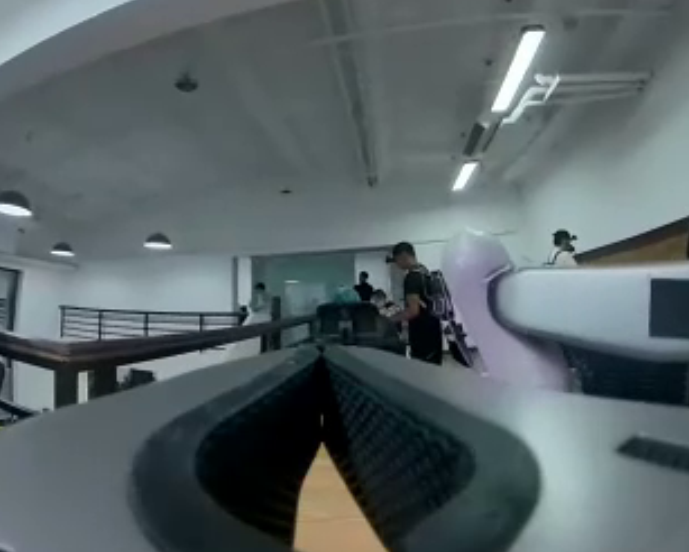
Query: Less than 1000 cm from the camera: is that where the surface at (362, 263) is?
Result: Yes
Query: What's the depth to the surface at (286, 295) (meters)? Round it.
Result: Maybe 6.41 m.
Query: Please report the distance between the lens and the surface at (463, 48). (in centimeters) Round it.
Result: Roughly 278 cm from the viewpoint.
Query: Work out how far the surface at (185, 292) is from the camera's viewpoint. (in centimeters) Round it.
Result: Maybe 621 cm.
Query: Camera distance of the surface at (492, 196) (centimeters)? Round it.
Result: Close to 598 cm.
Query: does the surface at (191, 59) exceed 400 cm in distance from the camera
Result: No
